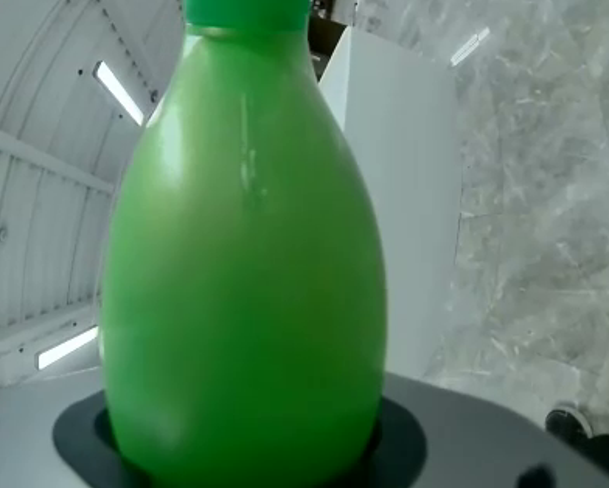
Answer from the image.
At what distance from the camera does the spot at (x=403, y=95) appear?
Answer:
Around 87.3 centimetres.
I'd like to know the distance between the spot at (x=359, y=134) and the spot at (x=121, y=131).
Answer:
Around 355.2 centimetres.
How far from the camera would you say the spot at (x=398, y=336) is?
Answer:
Around 84.9 centimetres.
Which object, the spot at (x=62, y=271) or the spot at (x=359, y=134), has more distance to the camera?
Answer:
The spot at (x=62, y=271).
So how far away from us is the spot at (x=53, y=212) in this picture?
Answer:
Around 156.0 centimetres.
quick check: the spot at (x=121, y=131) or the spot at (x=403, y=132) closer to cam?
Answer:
The spot at (x=403, y=132).
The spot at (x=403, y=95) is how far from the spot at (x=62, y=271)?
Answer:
Around 352.5 centimetres.
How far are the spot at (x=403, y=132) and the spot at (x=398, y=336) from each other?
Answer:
Around 74.7 centimetres.
